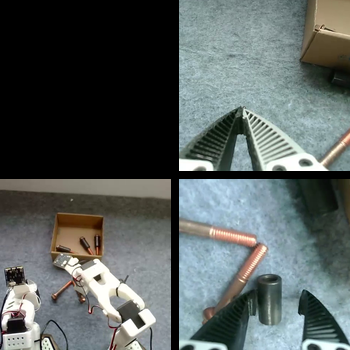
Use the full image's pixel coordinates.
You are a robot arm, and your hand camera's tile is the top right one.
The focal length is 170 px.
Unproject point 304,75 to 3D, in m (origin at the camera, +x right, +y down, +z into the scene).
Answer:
(0.046, -0.011, 0.203)

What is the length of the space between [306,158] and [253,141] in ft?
0.093

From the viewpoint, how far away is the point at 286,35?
22.8 cm

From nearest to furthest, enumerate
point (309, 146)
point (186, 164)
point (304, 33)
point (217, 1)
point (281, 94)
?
point (186, 164), point (309, 146), point (281, 94), point (304, 33), point (217, 1)

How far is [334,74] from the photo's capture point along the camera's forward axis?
192 mm

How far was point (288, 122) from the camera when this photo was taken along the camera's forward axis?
0.582 ft

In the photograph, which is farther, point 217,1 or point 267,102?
point 217,1

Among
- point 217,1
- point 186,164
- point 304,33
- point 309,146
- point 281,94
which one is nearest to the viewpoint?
point 186,164

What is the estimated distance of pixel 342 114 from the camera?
186mm

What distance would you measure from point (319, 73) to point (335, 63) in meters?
0.020

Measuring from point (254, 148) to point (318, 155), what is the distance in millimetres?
103

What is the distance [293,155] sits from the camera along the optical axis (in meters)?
0.080

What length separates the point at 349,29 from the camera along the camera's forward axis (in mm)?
237

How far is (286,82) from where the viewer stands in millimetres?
198

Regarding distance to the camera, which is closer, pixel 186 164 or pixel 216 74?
pixel 186 164

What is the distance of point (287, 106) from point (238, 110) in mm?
76

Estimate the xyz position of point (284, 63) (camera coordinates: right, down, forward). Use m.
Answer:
(0.024, -0.027, 0.208)

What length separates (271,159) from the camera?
0.080 m

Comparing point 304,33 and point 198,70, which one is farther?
point 304,33

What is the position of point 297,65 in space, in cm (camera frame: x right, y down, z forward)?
(4.0, -2.4, 20.8)

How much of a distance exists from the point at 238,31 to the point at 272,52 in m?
0.056

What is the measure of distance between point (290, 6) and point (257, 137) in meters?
0.218

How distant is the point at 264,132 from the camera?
0.321 ft
